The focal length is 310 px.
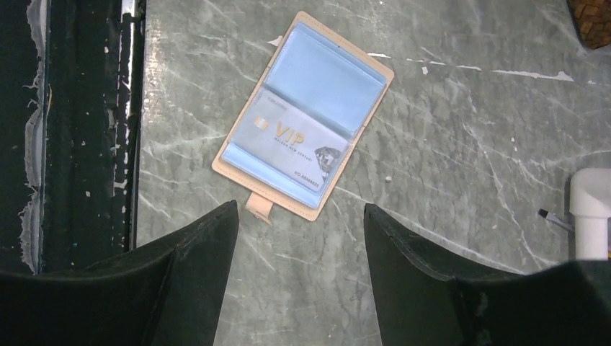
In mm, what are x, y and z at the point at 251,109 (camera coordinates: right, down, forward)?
(-52, -53, 269)

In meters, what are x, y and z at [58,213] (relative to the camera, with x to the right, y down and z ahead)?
(-0.205, 0.034, 0.250)

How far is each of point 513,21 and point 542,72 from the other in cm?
6.2

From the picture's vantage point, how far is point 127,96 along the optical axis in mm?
257

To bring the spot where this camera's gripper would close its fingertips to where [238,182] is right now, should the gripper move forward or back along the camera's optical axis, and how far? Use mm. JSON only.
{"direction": "forward", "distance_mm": 123}

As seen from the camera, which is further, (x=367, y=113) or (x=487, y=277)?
(x=367, y=113)

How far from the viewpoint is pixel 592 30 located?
321 mm

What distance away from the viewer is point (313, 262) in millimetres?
292

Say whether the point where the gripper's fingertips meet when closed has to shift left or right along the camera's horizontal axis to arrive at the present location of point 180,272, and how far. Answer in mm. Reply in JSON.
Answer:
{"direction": "left", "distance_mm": 30}

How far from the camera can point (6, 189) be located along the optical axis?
0.786 feet

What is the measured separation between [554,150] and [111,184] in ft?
1.439

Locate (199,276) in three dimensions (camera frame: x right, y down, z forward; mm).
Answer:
(-35, 33, 99)

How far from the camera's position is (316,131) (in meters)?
0.279

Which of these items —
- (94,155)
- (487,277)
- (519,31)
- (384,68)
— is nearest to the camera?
(487,277)

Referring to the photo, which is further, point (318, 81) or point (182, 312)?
point (318, 81)

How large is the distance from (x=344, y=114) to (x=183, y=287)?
21.9 cm

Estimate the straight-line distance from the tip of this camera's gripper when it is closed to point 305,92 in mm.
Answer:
151

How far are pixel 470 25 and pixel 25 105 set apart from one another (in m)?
0.400

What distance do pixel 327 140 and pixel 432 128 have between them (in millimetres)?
110

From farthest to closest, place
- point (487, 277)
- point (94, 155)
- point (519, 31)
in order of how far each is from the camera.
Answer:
point (519, 31) > point (94, 155) > point (487, 277)

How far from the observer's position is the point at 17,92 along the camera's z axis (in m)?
0.238

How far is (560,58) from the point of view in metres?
0.332

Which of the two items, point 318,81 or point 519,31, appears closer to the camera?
point 318,81

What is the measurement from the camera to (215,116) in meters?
0.271

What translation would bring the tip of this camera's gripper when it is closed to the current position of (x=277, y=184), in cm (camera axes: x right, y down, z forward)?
(-2.3, -0.8, 12.5)

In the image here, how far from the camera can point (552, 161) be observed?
0.336m

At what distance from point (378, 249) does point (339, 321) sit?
0.716 feet
